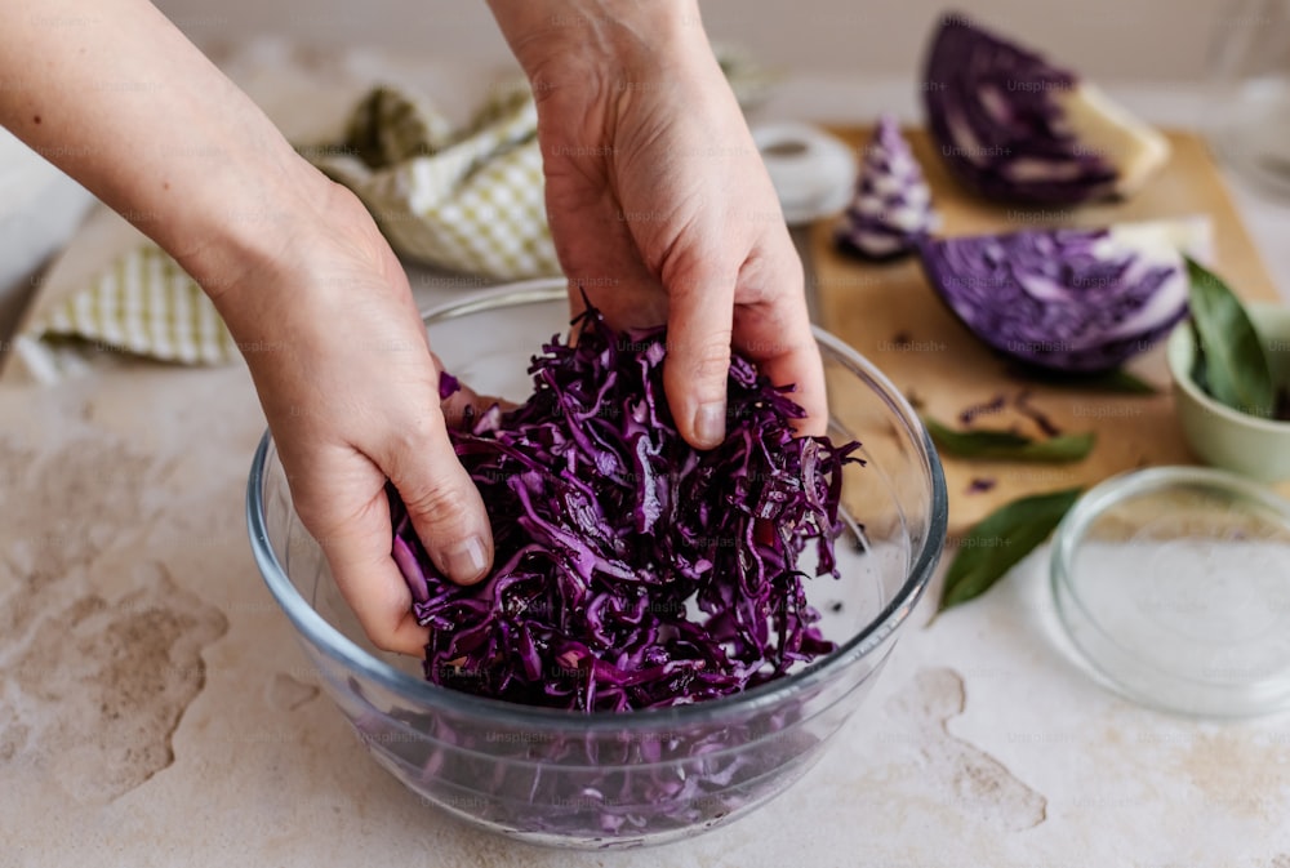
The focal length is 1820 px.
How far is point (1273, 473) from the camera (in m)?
0.873
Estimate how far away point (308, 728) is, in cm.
76.0
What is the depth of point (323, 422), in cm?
63.5
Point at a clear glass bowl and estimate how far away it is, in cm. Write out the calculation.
Pixel: (639, 746)
Endpoints: (329, 689), (928, 575)
Apparent size = √((928 - 329)² + (689 - 575)²) = 610 px
Real size ≈ 22.0 cm
Depth = focal length × real size / apparent size = 1820 × 22.0 / 610 = 65.6 cm
